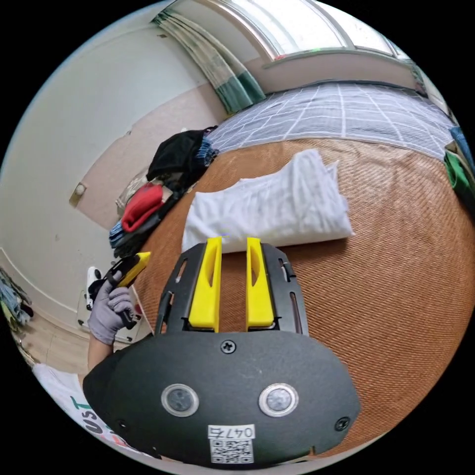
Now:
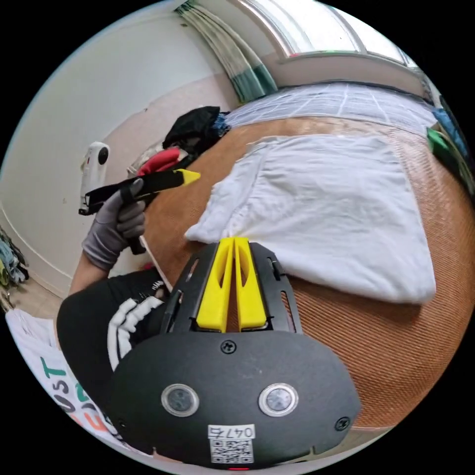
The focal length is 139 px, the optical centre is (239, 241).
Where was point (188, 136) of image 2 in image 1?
[170, 170]
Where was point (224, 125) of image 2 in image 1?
[210, 151]
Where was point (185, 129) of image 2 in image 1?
[166, 163]
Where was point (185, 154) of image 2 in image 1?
[169, 193]
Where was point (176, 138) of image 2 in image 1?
[159, 172]
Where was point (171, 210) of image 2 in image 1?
[161, 276]
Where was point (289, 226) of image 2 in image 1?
hidden
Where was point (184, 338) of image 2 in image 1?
on the gripper
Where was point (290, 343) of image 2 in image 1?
on the gripper
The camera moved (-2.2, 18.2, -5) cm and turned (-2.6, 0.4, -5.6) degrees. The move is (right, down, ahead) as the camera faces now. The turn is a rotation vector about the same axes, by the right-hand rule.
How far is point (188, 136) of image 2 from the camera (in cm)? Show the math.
Match in image 1: (170, 170)
Lens distortion: too large to triangulate
Depth ≈ 63.4 cm
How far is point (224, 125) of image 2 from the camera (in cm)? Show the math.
Match in image 1: (210, 151)
Lens distortion: too large to triangulate
Depth ≈ 67.5 cm
